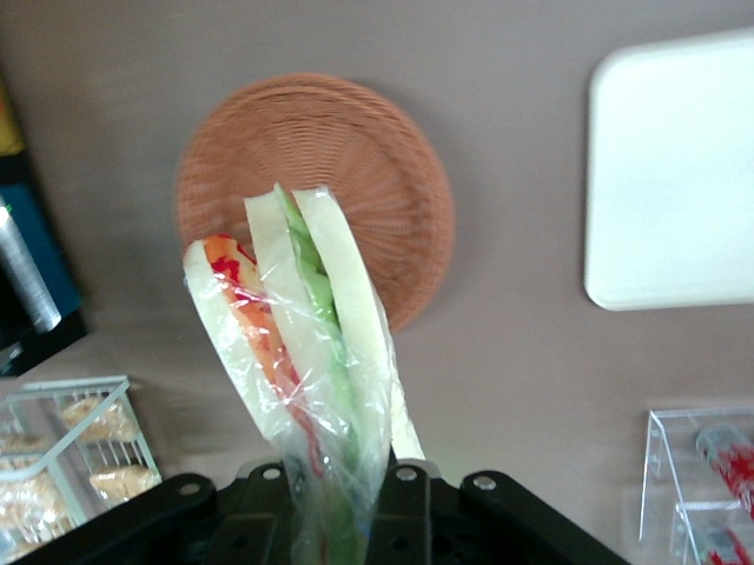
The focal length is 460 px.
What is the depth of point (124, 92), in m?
0.50
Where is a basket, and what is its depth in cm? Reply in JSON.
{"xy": [295, 130], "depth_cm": 47.8}
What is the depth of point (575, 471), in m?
0.63
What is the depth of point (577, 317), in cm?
54.1
